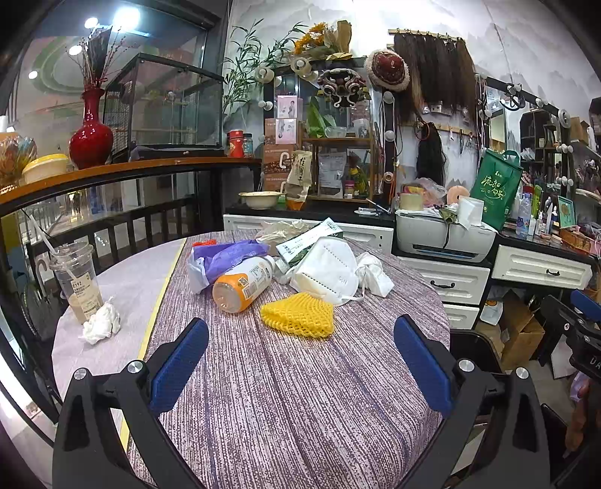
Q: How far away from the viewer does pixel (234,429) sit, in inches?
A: 6.2 in.
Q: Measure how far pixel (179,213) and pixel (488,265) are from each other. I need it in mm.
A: 1857 mm.
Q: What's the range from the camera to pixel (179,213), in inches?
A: 58.8 in.
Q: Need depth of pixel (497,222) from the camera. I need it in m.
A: 0.712 m.
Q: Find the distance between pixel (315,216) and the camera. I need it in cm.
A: 93.7 cm.
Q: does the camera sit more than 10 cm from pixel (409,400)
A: Yes.
